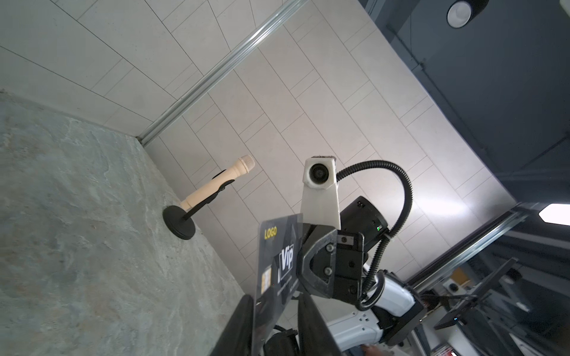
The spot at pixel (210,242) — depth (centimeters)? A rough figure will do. Roughly 77 cm.
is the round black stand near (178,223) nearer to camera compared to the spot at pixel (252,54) yes
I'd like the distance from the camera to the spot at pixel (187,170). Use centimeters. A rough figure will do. The spot at pixel (187,170) sits about 79 cm away.
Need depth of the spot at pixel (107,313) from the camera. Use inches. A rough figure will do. That's 12 in.
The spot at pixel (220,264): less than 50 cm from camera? no
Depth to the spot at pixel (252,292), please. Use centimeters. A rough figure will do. It's roughly 76 cm from the lens.
